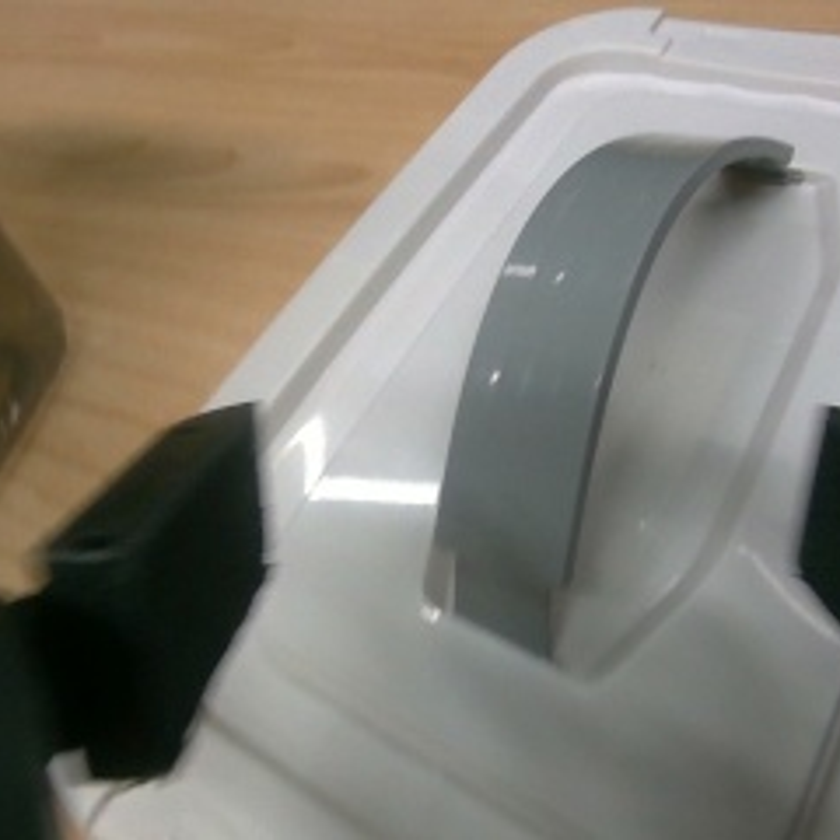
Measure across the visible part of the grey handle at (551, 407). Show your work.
Real span ≈ 9.1 cm
Endpoints: (455, 606), (680, 144)
Span in the image = √((680 − 455)² + (606 − 144)²) = 514 px
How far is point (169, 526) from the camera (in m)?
0.069
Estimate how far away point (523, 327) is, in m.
0.121
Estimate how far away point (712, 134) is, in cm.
20.0
